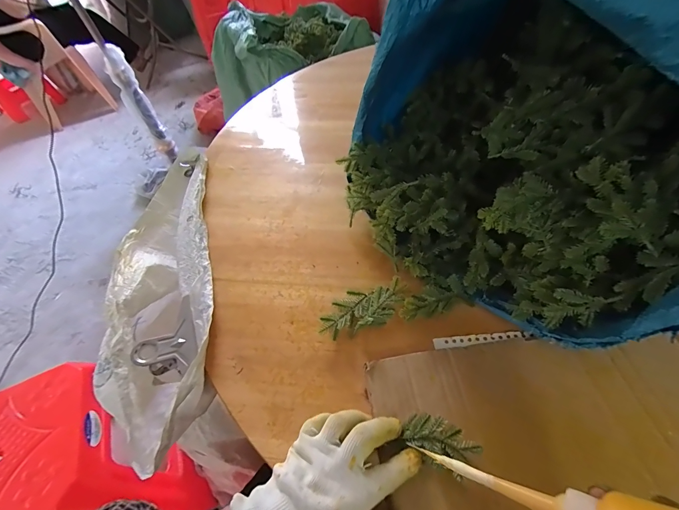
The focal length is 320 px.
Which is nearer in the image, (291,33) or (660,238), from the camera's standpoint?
(660,238)

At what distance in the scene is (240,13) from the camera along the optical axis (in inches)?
43.55

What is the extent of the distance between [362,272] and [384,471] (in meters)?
0.225

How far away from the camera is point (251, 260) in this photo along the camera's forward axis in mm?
441

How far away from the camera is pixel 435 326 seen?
361 millimetres

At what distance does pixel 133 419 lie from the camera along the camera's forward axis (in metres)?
0.323

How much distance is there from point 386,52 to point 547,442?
1.298ft

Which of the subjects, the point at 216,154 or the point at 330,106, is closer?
the point at 216,154

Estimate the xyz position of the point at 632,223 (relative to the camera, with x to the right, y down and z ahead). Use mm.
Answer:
(245, -26, 264)

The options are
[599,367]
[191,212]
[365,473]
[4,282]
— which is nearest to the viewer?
[365,473]

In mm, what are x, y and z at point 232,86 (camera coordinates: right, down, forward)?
(-379, -595, 1114)

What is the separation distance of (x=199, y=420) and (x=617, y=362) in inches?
20.63

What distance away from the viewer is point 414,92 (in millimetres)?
453

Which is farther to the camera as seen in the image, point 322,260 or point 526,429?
point 322,260

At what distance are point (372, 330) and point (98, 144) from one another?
250.0 centimetres

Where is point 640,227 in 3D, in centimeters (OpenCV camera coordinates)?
(25.0, -2.2, 26.3)

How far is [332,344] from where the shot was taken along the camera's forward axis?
0.361m

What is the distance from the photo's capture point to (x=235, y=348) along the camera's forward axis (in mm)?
363

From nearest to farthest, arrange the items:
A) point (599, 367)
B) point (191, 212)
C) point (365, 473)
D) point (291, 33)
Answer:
point (365, 473) → point (599, 367) → point (191, 212) → point (291, 33)

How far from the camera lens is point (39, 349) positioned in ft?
3.980

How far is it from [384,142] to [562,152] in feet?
0.690

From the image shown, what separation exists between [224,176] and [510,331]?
512 mm

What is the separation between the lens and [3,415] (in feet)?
2.010
